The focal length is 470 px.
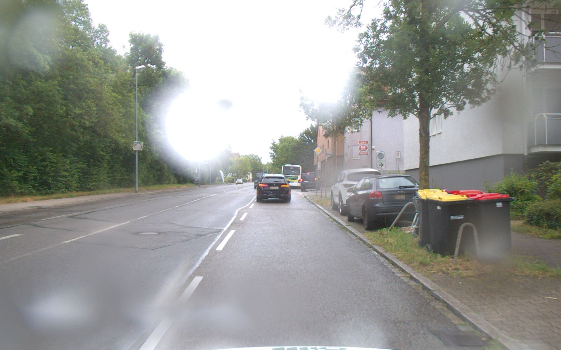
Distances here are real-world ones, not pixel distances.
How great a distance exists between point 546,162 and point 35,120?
2716 cm

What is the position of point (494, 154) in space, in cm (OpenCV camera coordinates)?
(768, -63, 1728)

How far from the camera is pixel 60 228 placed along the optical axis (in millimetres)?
12265

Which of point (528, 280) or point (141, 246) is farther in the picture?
point (141, 246)

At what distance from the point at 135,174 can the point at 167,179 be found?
61.8ft

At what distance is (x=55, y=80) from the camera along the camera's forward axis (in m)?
29.1

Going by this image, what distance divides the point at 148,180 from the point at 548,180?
4828 centimetres

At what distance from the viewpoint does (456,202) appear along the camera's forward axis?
813cm

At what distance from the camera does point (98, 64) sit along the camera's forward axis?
34731 mm

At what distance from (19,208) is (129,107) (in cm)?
2133

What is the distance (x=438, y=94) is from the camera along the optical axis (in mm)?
9481

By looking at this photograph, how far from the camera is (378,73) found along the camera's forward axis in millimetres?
9719

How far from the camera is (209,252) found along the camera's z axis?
28.7ft

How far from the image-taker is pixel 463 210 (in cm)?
814

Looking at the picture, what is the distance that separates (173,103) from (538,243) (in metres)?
60.3

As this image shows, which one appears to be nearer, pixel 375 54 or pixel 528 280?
pixel 528 280

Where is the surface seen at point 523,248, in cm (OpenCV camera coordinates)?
(437, 134, 866)

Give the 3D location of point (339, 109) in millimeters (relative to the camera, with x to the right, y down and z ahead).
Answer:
(2770, -3004, 23806)

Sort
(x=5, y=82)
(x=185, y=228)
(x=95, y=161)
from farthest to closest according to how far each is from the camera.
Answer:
(x=95, y=161)
(x=5, y=82)
(x=185, y=228)

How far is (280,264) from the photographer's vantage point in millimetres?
7764

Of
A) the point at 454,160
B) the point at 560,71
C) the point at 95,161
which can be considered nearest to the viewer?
the point at 560,71

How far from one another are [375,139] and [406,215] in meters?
33.1
